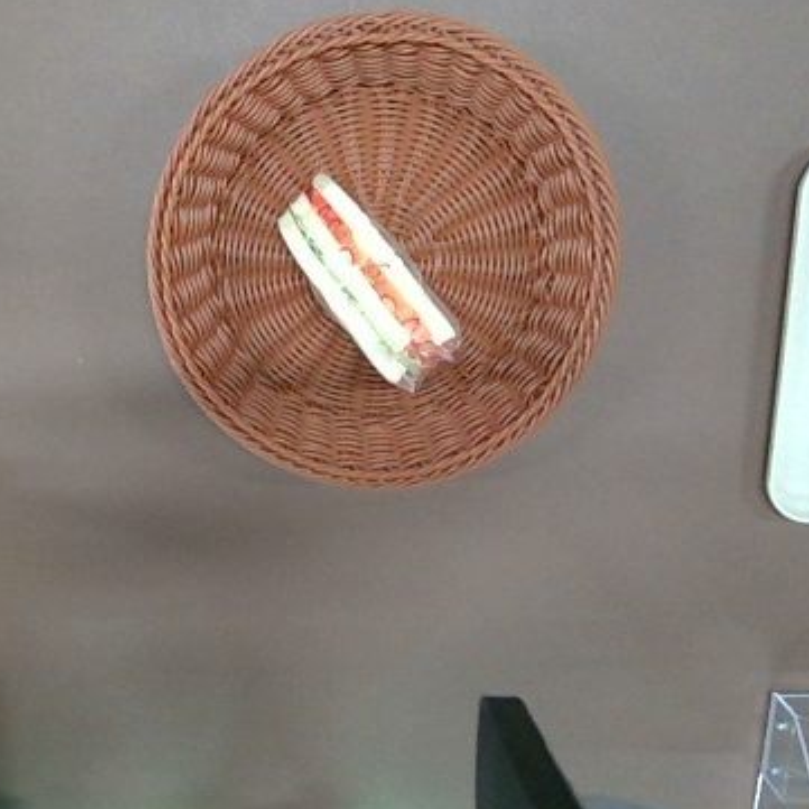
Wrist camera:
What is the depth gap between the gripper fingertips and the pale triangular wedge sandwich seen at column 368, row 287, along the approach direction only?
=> Approx. 0.366 m.
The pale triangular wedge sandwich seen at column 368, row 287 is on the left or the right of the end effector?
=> Right.
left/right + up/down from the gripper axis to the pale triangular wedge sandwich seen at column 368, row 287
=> Right: 0.059 m, up: 0.077 m.
